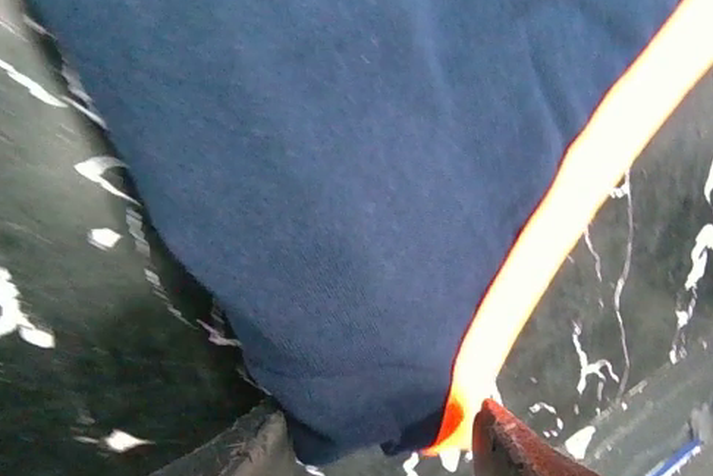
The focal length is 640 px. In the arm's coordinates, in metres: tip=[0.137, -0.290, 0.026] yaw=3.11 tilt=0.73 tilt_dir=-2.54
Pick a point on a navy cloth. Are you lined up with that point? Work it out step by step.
Navy cloth: at (348, 113)
Going straight down, the gripper lands at: (380, 409)
Gap right in the picture ≈ -0.004 m
Gap up in the picture ≈ 0.066 m
Picture right, in the arm's axes = (cos(yaw), sin(yaw)) = (cos(3.11), sin(3.11)) = (-1.000, 0.032)
Picture up, in the arm's axes = (-sin(yaw), cos(yaw)) = (-0.032, -1.000)
Move = gap right × picture right + gap up × picture up = -0.004 × (-1.000, 0.032) + 0.066 × (-0.032, -1.000) = (0.002, -0.066) m
Goal = tip + move = (0.137, -0.290) + (0.002, -0.066) = (0.139, -0.356) m
Distance to move = √(0.002² + (-0.066)²) = 0.066 m
Lined up (within 0.02 m)? 0.066 ≥ 0.02, so no
